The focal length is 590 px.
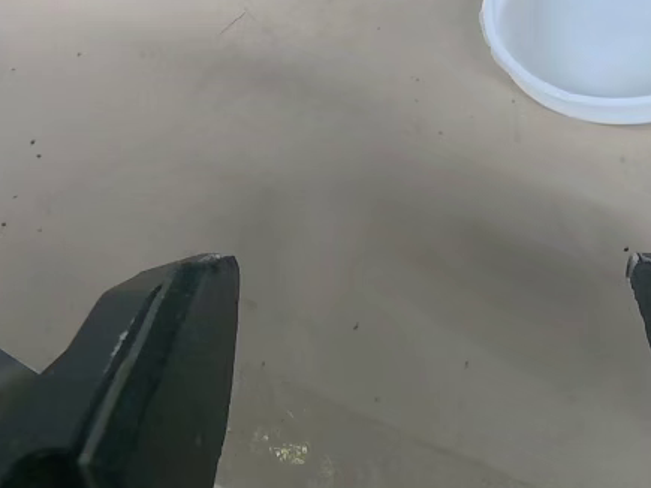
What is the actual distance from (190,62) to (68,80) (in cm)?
5.3

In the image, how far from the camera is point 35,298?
6.87 inches

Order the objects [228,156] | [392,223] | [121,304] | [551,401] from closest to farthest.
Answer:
[121,304] < [551,401] < [392,223] < [228,156]

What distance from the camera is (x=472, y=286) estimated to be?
0.120 meters

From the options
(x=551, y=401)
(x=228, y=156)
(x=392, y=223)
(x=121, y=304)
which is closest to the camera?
(x=121, y=304)

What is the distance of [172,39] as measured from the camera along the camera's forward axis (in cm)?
19.9

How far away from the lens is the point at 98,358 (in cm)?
6.5

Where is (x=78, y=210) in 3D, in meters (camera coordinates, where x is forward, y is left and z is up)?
(0.182, 0.073, 0.010)

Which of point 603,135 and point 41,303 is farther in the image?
point 41,303

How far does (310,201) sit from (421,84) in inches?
1.63

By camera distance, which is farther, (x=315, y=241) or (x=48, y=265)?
(x=48, y=265)

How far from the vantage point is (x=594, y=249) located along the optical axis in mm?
112

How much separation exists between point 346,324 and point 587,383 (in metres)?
0.050

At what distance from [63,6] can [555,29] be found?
19.2cm

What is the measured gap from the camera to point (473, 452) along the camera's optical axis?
10.7cm

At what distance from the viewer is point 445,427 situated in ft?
0.364

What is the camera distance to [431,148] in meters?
0.138

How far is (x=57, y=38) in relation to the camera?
0.229 metres

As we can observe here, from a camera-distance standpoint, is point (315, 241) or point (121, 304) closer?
point (121, 304)

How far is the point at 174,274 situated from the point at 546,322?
0.070 m

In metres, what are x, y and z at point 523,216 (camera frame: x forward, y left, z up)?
(0.122, -0.042, 0.006)

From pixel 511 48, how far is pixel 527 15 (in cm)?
1.2

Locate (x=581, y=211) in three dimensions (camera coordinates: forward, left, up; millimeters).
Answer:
(117, -53, 7)
